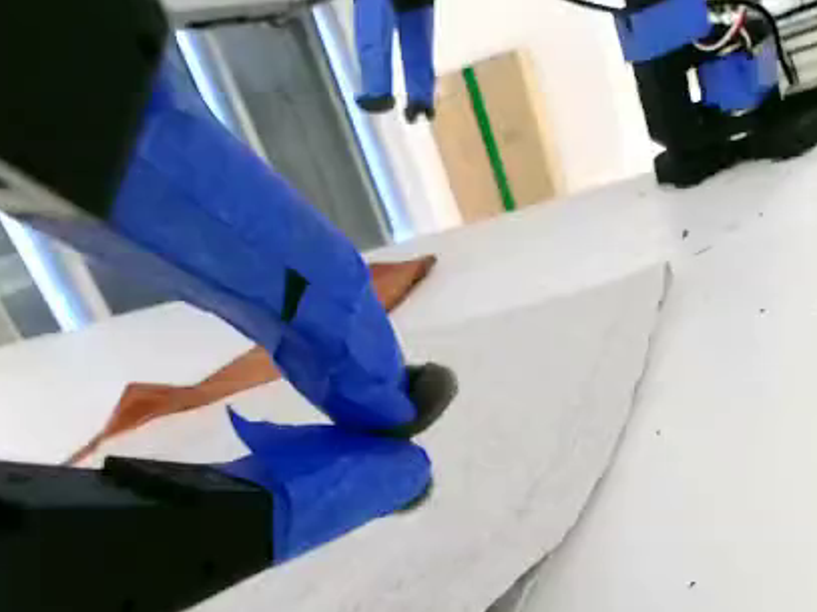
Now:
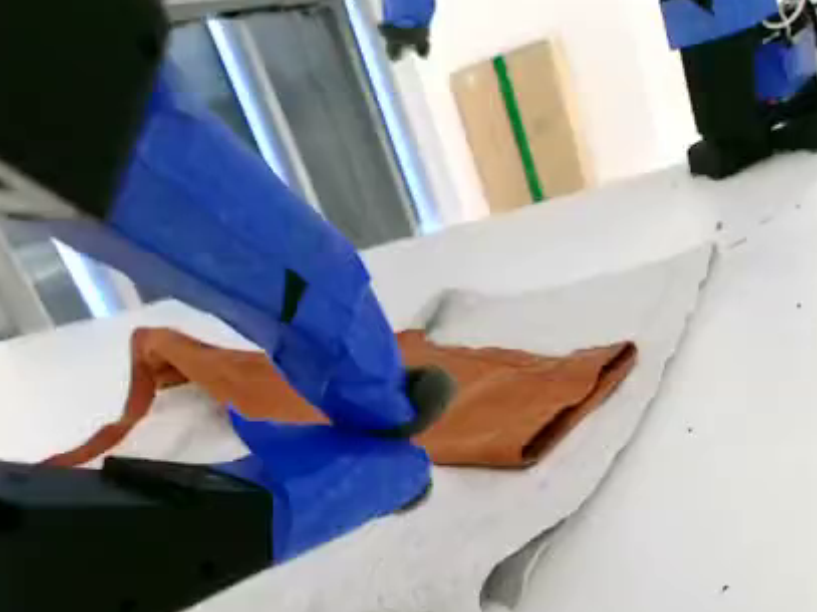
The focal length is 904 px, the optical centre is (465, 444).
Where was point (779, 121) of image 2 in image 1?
[740, 132]
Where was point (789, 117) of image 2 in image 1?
[751, 127]
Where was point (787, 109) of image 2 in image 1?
[749, 120]
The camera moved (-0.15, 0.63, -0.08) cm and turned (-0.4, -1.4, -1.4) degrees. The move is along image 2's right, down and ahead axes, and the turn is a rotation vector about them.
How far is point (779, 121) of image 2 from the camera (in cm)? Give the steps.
Same point in image 1: (740, 132)
Lens distortion: small
With the camera's turn undone = (740, 132) rotated by (0.4, 1.4, 1.4) degrees = (773, 130)
Parallax in y = 130 − 121 = 9 px, too small to triangulate
Depth ≈ 59.0 cm
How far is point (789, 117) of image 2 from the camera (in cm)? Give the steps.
Same point in image 1: (751, 127)
Lens distortion: small
With the camera's turn undone = (751, 127) rotated by (0.4, 1.4, 1.4) degrees = (784, 125)
Parallax in y = 125 − 117 = 8 px, too small to triangulate
Depth ≈ 58.8 cm
